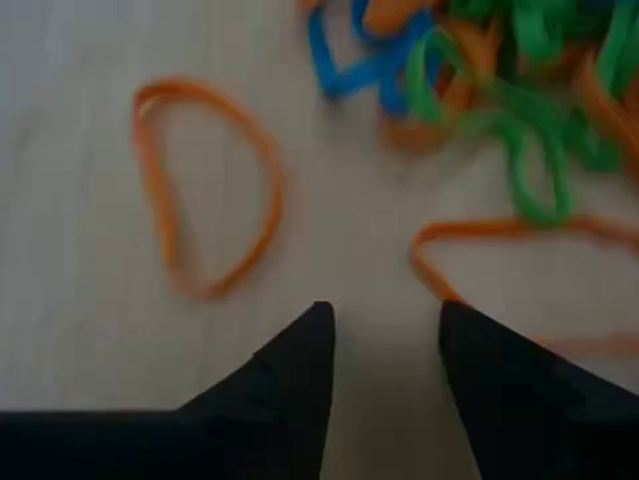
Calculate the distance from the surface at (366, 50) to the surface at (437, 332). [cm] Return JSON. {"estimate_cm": 9.0}
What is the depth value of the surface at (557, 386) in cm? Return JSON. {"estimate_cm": 6.1}
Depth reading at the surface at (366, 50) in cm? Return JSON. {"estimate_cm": 13.6}
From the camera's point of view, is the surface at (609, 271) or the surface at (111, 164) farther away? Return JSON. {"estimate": "surface at (111, 164)"}
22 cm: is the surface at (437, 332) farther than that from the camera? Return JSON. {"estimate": false}
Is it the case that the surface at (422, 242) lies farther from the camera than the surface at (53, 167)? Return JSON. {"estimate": false}
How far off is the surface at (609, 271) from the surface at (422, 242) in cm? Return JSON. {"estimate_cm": 4.8}
